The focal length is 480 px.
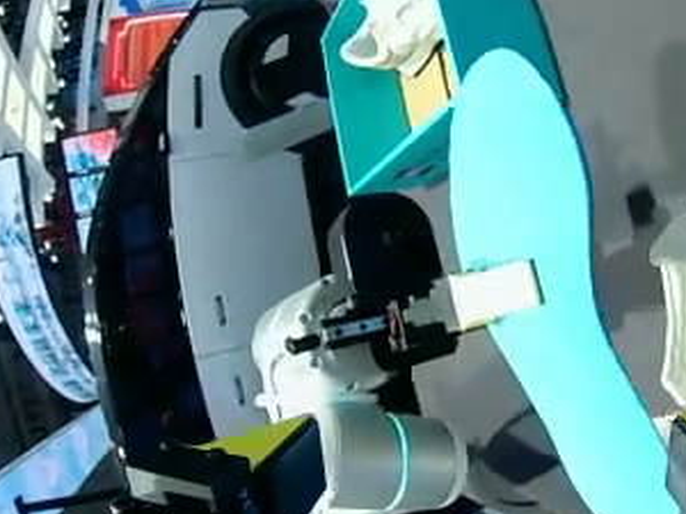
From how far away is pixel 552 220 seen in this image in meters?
0.194

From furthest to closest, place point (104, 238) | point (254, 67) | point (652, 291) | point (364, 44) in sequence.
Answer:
point (254, 67) > point (104, 238) > point (364, 44) > point (652, 291)

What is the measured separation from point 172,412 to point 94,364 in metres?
0.522

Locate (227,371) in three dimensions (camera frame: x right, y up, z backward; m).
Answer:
(-0.635, -0.586, -2.483)

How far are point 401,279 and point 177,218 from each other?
95.80 inches

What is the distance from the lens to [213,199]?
102.54 inches

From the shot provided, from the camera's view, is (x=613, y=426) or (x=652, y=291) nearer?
(x=613, y=426)

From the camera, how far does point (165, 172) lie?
103.47 inches

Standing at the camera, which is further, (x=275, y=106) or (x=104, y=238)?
(x=275, y=106)

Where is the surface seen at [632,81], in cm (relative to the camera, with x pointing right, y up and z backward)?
(26.6, 17.3, -38.1)

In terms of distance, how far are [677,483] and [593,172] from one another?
1.455 feet

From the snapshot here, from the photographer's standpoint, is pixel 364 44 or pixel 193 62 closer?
pixel 364 44

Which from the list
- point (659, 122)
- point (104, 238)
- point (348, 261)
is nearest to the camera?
point (348, 261)

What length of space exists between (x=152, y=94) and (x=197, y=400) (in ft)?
5.689

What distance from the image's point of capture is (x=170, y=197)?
8.403 ft

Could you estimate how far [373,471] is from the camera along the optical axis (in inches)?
15.63

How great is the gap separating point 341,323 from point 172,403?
2.643m

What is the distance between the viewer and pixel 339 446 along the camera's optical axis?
0.394 metres

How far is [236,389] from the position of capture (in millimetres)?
2478

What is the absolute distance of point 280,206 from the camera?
2732 millimetres

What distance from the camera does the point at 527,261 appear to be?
0.664 feet

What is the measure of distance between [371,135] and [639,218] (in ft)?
1.593

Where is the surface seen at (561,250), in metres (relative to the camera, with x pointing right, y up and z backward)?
(0.091, 0.003, -0.190)
